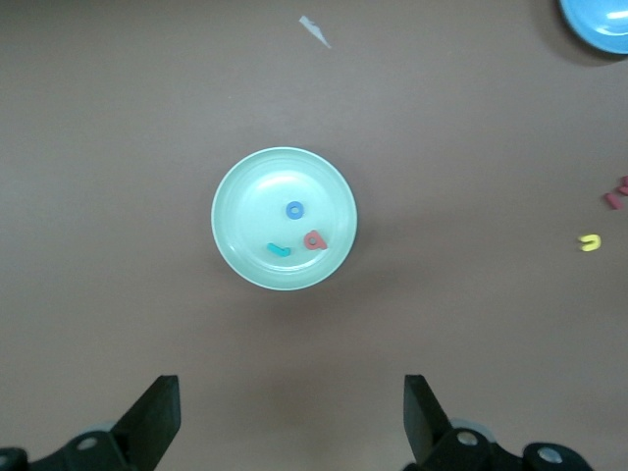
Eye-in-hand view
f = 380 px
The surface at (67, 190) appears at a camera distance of 21 inches.
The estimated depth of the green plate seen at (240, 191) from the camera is 21 inches.
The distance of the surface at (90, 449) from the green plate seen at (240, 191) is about 18 inches.
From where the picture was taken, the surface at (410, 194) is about 21 inches away.
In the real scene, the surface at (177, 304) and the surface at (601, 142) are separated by 26 inches, point to point.
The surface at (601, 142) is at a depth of 21 inches.
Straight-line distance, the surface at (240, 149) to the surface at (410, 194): 10 inches.
